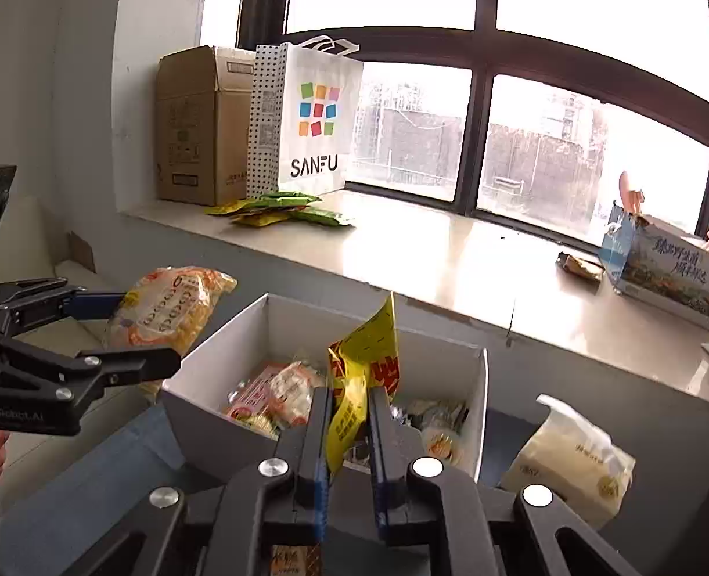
| nearest pick (the chip bag seen at (167, 306), point (633, 147)) | the chip bag seen at (167, 306) |
| depth at the SANFU paper bag seen at (315, 121) | 0.844 m |
| farther from camera (the yellow snack pouch seen at (362, 370) vs the windowsill seen at (440, 254)) | the windowsill |
| depth to the cardboard carton seen at (202, 126) | 0.710 m |
| lens-to-tissue pack seen at (573, 457) distance | 0.286 m |
